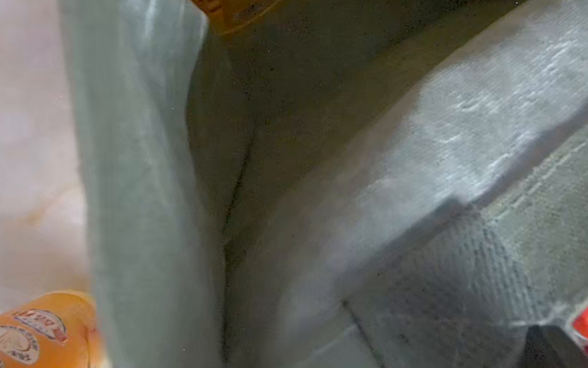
The range offset of the surface at (38, 184) beyond the surface at (456, 120) is 21.2 centimetres.
Of the surface at (522, 19) and the surface at (16, 259), the camera is closer to the surface at (522, 19).
When the surface at (574, 360) and the surface at (470, 55) are compared by distance to the camera, the closer is the surface at (574, 360).
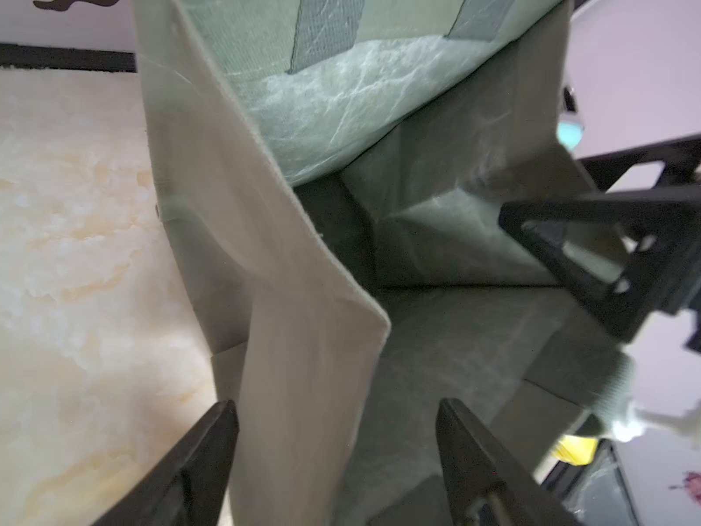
The range offset of the surface at (26, 302) beyond the surface at (637, 195) is 10.1 centimetres.
Of the surface at (31, 422) and the surface at (118, 82), the camera is closer to the surface at (31, 422).
When the surface at (175, 492) and the surface at (44, 239) are compared by distance to the camera, the closer is the surface at (175, 492).
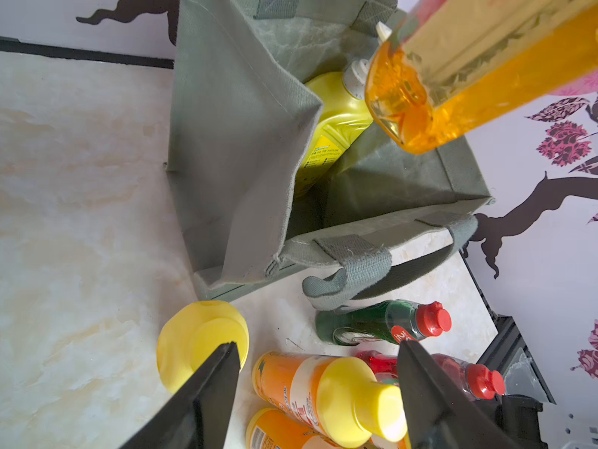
When the surface at (545, 416) and the surface at (327, 411) are compared by distance to the camera, the closer is the surface at (327, 411).
